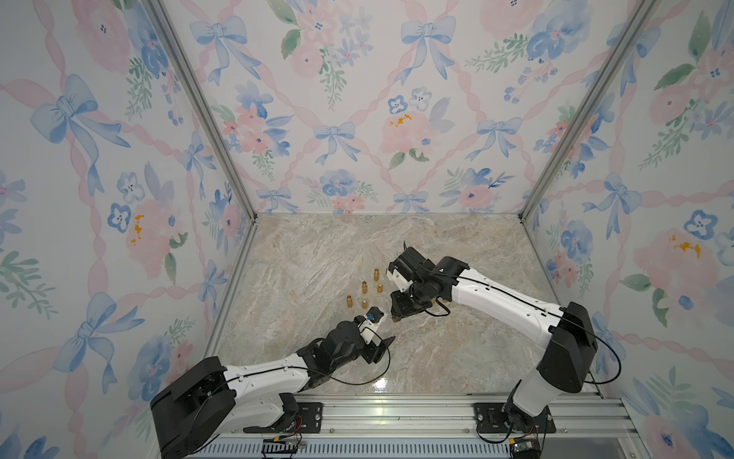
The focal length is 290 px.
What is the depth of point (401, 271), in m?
0.661
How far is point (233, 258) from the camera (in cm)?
114.9
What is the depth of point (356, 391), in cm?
80.2
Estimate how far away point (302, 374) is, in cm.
57.8
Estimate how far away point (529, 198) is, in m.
1.194
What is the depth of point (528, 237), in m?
1.222
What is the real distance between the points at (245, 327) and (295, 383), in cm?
42.4
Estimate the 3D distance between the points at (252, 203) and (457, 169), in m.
0.856
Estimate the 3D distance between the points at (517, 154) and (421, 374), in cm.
83.5
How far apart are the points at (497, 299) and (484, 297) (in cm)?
2.3
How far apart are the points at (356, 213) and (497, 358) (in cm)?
76.1
